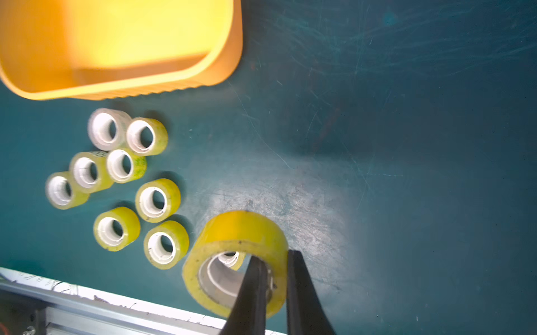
width (the yellowish roll @ (163, 185))	0.05 metres
the yellowish roll @ (163, 185) depth from viewpoint	0.22 metres
direct distance the yellowish roll @ (163, 185)–the tape roll @ (112, 241)	0.10 metres
